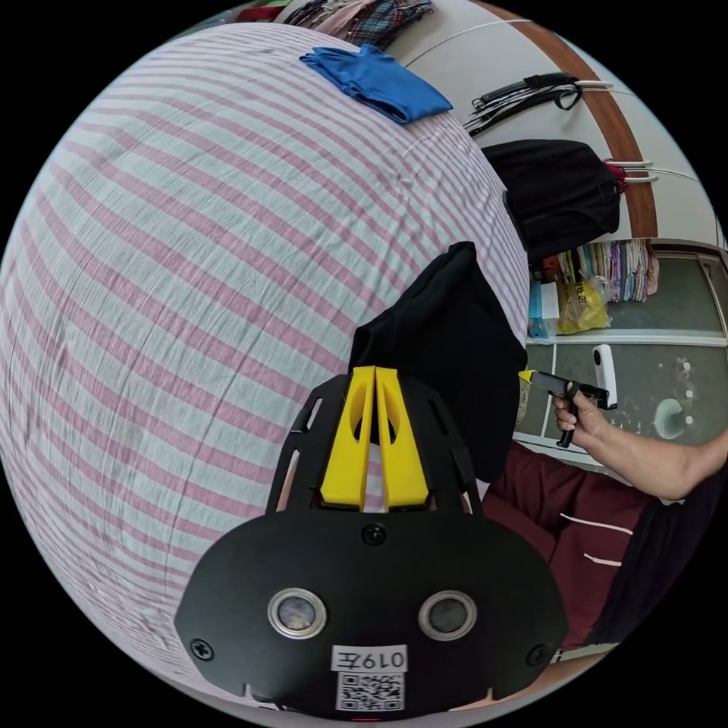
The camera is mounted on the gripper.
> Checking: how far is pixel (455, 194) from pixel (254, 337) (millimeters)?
It's about 378 millimeters.
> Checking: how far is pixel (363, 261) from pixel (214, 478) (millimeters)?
It's about 224 millimeters.
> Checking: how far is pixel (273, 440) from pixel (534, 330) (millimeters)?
It's about 2006 millimeters.
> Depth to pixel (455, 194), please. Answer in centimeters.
27.1 centimeters or so.
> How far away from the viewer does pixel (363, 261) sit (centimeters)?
Roughly 18.9 centimeters from the viewpoint.
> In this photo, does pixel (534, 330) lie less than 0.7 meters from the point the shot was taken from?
No
